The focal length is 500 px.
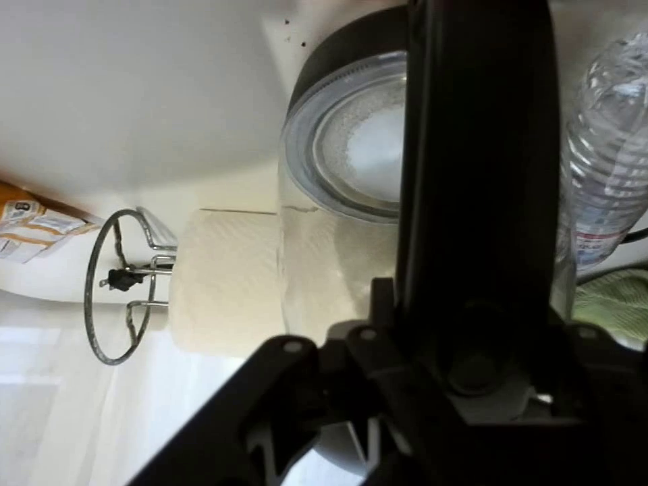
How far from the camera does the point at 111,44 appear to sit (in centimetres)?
27.6

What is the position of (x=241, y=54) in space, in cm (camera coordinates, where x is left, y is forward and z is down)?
(4.4, 27.2, -10.2)

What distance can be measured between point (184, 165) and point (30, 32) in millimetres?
121

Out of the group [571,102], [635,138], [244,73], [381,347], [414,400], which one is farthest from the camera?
[244,73]

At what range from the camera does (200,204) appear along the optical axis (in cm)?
41.2

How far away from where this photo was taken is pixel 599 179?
25.9cm

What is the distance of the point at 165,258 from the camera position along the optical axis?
18.46 inches

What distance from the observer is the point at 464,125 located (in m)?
0.122

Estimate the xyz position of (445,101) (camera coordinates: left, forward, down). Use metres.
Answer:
(-0.031, 0.123, -0.035)

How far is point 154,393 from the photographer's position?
23.53 inches

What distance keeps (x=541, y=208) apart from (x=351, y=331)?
5.8 cm

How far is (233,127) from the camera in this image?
0.327m

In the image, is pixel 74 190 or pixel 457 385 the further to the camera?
pixel 74 190

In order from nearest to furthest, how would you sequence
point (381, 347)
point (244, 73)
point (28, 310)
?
point (381, 347)
point (244, 73)
point (28, 310)

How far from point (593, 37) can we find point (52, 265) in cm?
51.6

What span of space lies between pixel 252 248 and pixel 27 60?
183mm

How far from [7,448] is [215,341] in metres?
0.369

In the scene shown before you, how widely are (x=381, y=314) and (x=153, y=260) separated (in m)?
0.374

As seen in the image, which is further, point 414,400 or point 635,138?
point 635,138

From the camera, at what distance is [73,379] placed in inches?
23.85

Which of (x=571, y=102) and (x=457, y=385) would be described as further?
(x=571, y=102)

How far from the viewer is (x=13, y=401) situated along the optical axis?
59.3cm

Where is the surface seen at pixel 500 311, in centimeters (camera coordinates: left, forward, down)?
(-4.7, 12.8, 1.8)
